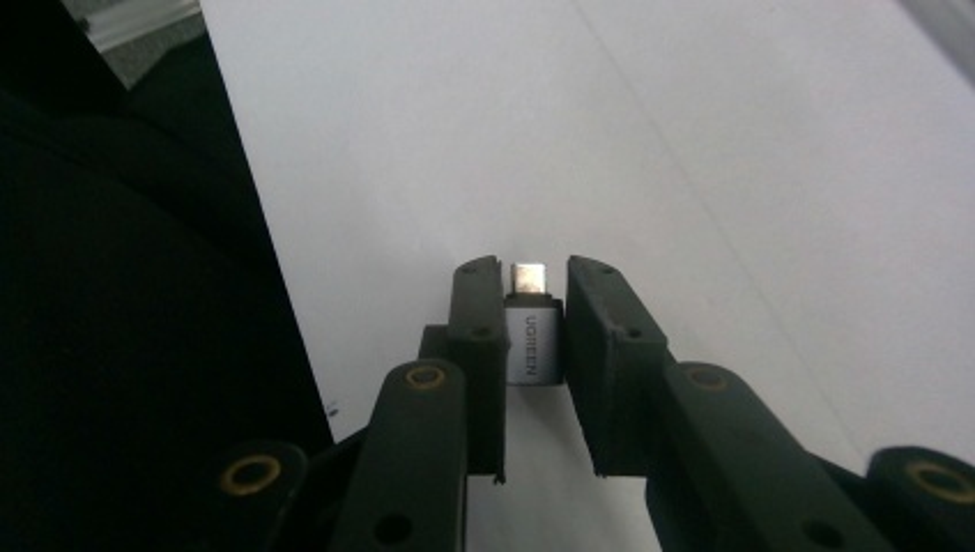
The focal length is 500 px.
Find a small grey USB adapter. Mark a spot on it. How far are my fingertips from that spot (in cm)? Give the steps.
Where the fingertips would meet: at (526, 304), depth ≈ 11.2 cm
Small grey USB adapter: at (532, 309), depth ≈ 9.4 cm
Ahead = object depth - fingertip depth = 9.4 - 11.2 = -1.8 cm
Right of the fingertips ≈ 0.0 cm
Down from the fingertips ≈ 0.0 cm
Total distance = √(ahead² + right² + down²) = √((-1.8)² + 0.0² + 0.0²) = 1.8 cm
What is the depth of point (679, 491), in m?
0.06
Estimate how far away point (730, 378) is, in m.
0.07
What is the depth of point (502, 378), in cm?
7.7
